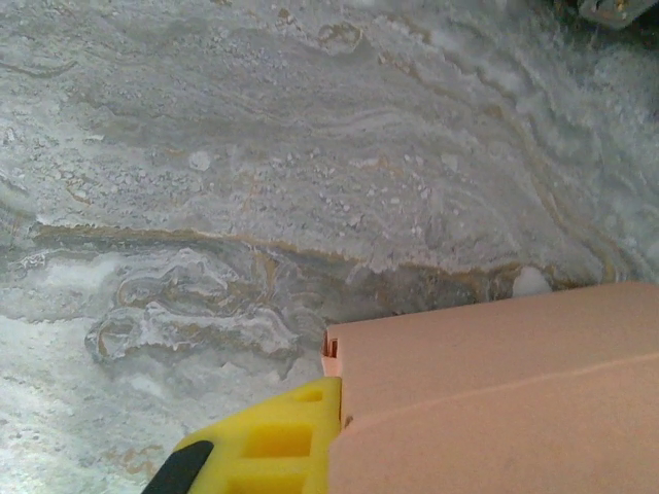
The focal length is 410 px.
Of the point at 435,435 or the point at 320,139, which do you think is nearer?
the point at 435,435

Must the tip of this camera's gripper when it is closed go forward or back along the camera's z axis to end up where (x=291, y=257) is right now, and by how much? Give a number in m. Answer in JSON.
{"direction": "forward", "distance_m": 0.110}

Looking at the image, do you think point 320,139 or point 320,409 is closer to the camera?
point 320,409

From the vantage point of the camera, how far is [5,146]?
199mm

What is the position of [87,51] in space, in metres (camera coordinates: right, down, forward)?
(-0.124, -0.098, 0.200)

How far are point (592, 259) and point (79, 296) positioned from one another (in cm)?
26.1

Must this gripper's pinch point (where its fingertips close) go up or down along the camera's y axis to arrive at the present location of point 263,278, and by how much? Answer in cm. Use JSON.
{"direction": "up", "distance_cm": 2.0}

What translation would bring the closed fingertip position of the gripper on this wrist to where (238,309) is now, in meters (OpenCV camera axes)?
(-0.049, -0.004, 0.109)

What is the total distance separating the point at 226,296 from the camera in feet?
0.66

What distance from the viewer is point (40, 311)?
0.20m

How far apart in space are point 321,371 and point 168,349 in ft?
0.25

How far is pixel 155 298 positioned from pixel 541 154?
0.684 feet

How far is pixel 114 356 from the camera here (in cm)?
20.0

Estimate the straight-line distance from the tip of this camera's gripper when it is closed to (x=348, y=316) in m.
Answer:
0.11

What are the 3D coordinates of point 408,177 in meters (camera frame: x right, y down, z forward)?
(0.037, -0.035, 0.204)

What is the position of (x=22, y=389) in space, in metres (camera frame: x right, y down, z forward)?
(-0.156, 0.071, 0.199)

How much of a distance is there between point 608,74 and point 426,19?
9.8 cm

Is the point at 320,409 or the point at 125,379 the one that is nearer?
the point at 320,409

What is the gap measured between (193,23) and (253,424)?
203 mm

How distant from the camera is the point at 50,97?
0.20 meters

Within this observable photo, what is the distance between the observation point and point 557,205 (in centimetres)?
20.6

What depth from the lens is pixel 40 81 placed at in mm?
199

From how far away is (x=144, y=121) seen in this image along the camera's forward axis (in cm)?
20.1

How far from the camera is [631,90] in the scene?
207mm

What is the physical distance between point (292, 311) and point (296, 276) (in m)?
0.02
